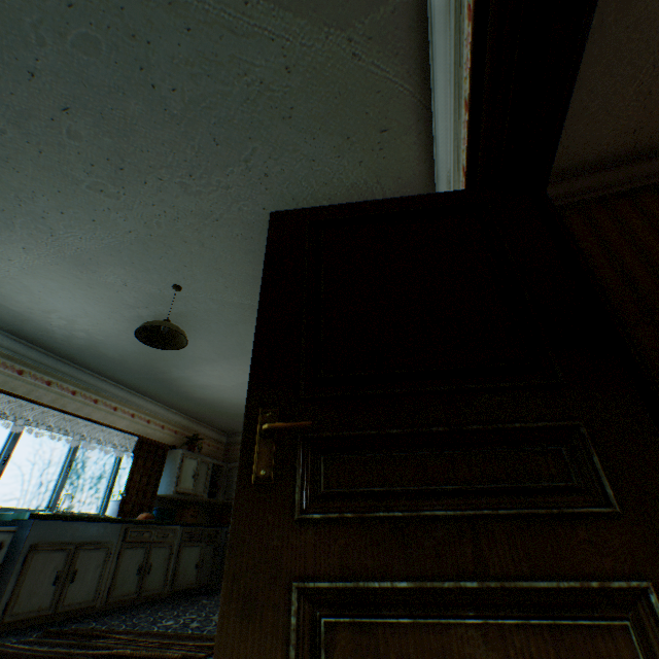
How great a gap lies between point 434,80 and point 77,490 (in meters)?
78.3

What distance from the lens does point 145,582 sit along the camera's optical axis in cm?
510

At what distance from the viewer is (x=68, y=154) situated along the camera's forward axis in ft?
7.89

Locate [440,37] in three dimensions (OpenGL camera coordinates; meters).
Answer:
(0.61, 1.60, -1.81)

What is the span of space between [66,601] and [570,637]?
5.65m

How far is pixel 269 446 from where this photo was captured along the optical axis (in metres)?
1.06

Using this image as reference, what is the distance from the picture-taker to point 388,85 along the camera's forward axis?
206 cm

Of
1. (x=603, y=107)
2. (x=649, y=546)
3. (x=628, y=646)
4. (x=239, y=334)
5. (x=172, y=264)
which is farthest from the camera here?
(x=239, y=334)

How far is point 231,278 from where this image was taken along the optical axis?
3562mm

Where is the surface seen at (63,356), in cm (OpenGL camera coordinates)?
(-405, -42, -502)

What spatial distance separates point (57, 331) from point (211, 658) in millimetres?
4147

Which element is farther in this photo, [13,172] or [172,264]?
[172,264]

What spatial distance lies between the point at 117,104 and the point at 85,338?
3526 mm

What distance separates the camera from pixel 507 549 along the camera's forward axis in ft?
2.80

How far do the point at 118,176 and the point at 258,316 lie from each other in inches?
83.6

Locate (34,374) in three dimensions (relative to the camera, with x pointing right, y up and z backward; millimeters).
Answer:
(-4256, -646, -4754)

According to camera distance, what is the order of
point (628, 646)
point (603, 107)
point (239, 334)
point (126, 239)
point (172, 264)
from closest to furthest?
point (628, 646) < point (603, 107) < point (126, 239) < point (172, 264) < point (239, 334)

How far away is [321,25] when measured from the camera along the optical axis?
1816 millimetres

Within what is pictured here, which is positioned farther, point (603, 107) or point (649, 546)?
point (603, 107)

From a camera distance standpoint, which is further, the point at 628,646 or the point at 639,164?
the point at 639,164

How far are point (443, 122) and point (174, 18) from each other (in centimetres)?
166

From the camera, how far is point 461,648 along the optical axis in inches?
30.0

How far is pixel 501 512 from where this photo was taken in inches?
34.9
